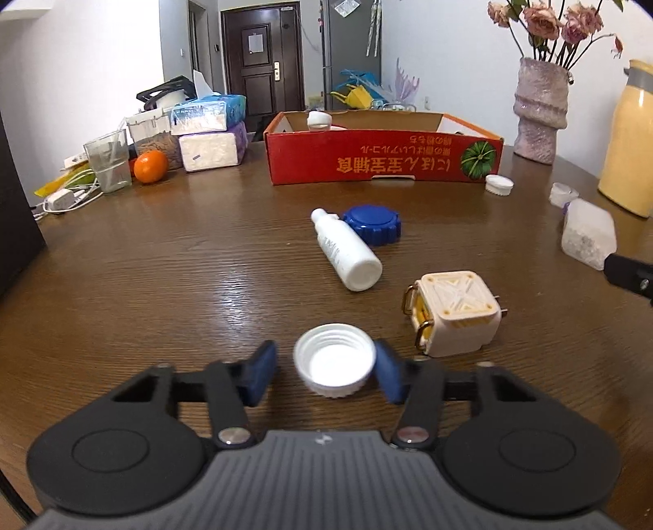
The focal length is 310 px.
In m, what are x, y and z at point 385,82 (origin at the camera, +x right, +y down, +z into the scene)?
(0.563, -1.780, 2.432)

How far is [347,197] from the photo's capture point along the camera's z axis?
34.8cm

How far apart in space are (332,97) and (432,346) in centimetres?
302.1

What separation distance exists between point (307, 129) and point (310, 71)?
14.088ft

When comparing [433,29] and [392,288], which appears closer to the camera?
[392,288]

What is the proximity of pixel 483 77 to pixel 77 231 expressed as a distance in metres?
1.52

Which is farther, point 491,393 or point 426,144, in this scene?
point 426,144

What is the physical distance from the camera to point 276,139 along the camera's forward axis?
0.34 metres

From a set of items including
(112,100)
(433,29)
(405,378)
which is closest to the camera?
(405,378)

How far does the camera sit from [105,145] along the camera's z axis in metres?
0.39

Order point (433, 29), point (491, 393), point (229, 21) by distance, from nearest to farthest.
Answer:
1. point (491, 393)
2. point (433, 29)
3. point (229, 21)

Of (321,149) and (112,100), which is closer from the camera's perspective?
(321,149)

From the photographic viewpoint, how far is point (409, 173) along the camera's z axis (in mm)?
384

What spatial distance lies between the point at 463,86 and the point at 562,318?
59.55 inches

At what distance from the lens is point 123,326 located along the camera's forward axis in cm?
19.1

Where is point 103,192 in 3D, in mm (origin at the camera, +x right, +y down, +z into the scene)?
(-406, -145, 436)

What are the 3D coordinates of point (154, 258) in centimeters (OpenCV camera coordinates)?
(-16.5, -1.3, 26.2)

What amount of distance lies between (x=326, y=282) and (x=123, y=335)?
6.21 inches

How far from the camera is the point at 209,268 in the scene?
0.24 meters

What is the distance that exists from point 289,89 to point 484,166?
14.910ft

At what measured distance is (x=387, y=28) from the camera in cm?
209.0

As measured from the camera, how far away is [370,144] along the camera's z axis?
0.36 metres

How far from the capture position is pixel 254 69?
3.76 metres
